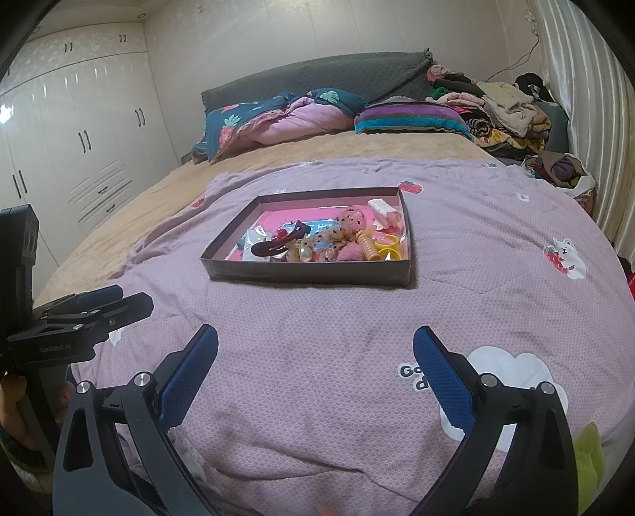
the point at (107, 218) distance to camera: 65.5 in.
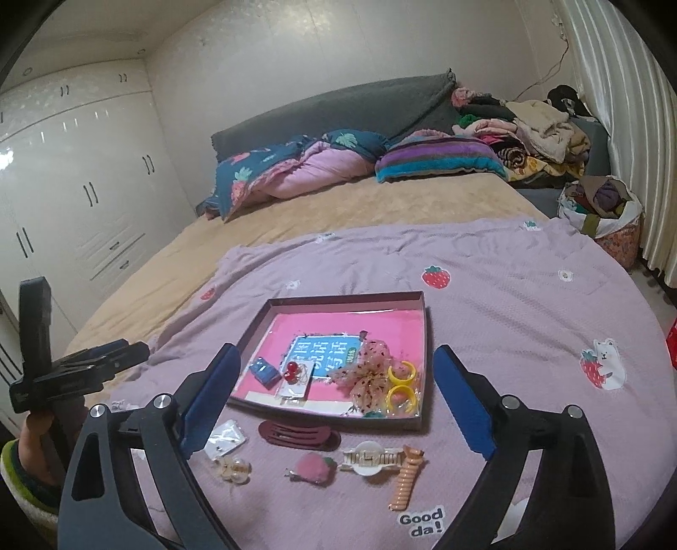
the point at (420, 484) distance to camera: 8.0 in.
